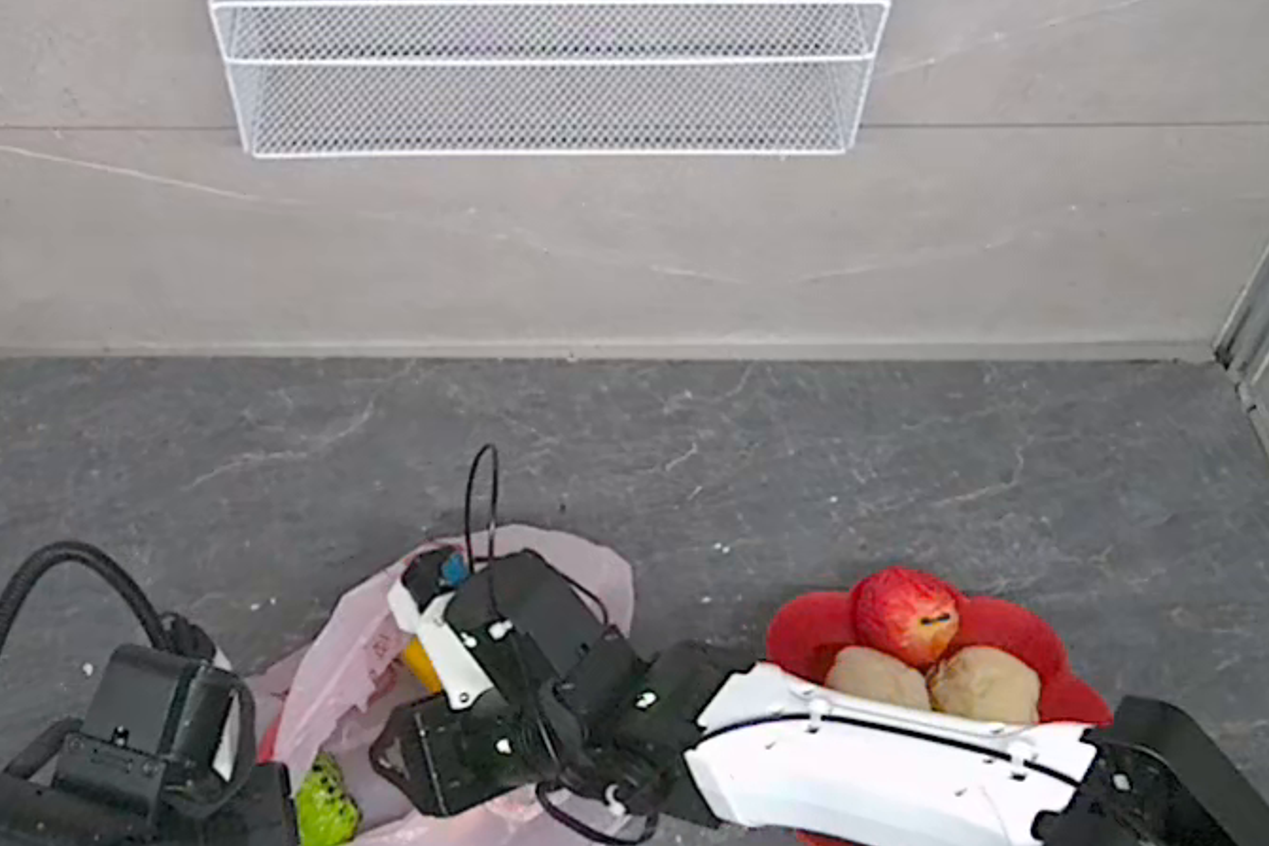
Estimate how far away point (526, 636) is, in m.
0.688
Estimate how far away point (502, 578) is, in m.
0.721
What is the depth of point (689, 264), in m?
1.197
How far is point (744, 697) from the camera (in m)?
0.642
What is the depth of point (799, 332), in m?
1.260
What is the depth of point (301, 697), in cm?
84.0
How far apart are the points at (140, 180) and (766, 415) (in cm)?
55.9
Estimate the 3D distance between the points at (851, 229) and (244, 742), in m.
0.728
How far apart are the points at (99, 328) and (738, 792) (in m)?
0.830
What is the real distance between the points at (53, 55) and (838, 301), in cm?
67.9
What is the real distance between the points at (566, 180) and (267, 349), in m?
0.325
